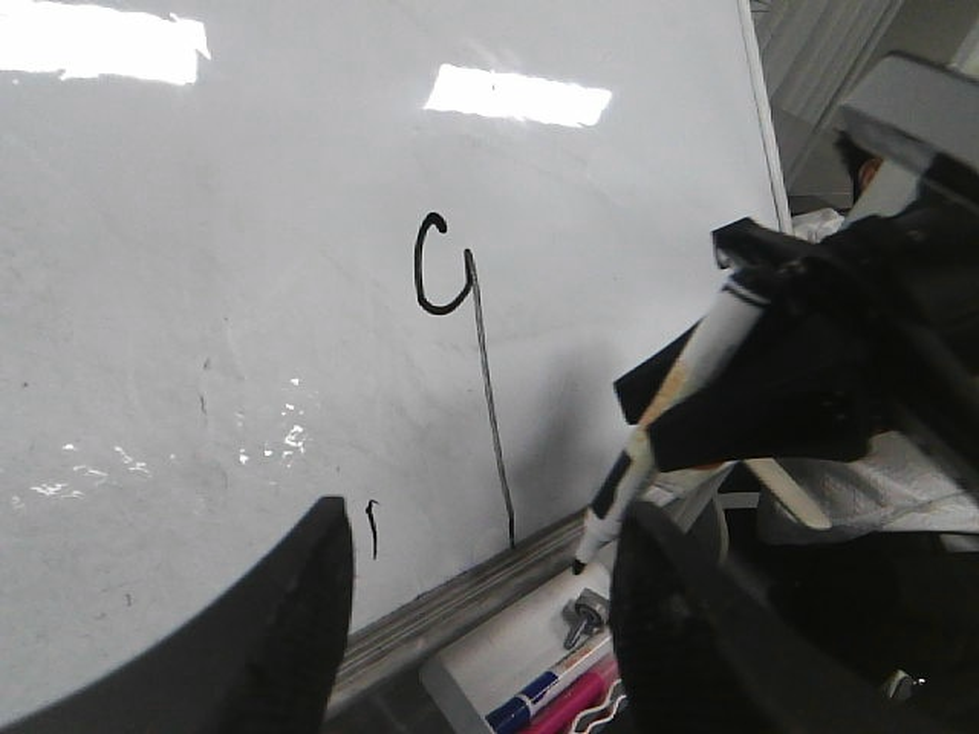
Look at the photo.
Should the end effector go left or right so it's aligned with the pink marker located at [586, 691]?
Right.

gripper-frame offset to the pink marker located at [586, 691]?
65 mm right, 310 mm down and 276 mm forward.

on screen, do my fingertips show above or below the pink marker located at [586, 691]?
Above.

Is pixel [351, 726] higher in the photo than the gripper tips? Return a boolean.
False.

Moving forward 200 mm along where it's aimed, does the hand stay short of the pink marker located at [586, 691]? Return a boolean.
True

